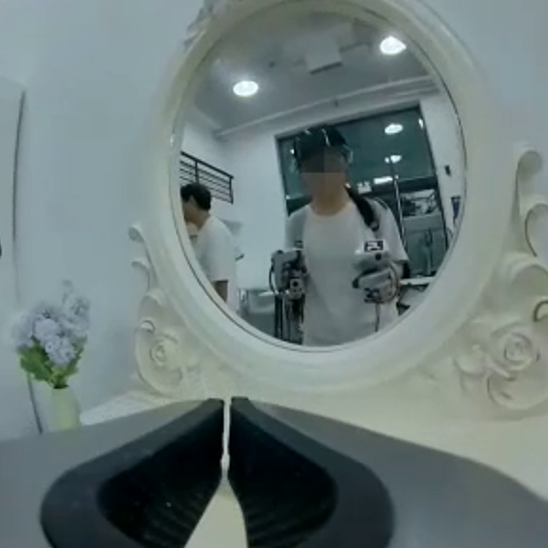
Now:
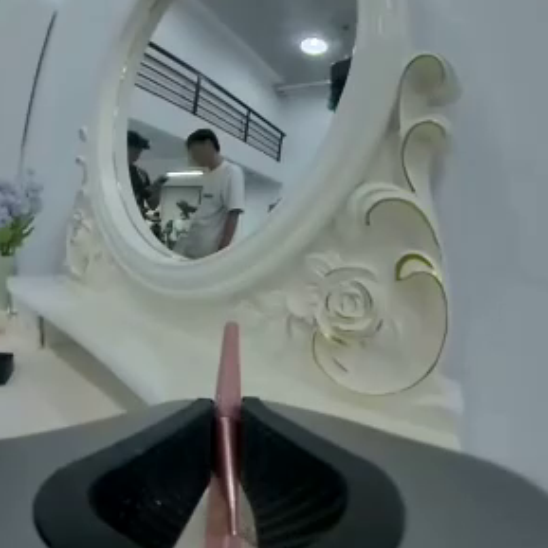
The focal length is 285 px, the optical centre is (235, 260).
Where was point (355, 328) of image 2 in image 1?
[524, 366]
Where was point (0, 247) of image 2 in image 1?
[55, 380]
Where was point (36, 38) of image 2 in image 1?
[8, 124]
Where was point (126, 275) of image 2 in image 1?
[254, 382]
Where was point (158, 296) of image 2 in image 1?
[309, 395]
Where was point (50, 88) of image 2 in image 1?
[39, 178]
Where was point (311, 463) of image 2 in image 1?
on the gripper
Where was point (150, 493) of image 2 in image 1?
on the gripper
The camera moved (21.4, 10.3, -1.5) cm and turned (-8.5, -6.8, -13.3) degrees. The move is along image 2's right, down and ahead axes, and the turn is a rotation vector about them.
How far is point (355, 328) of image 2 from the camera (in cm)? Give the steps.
Match in image 1: (524, 366)
Lens distortion: too large to triangulate
Estimated depth ≈ 22.3 cm
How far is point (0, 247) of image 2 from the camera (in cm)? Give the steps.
Match in image 1: (55, 380)
Lens distortion: too large to triangulate
Estimated depth ≈ 53.0 cm
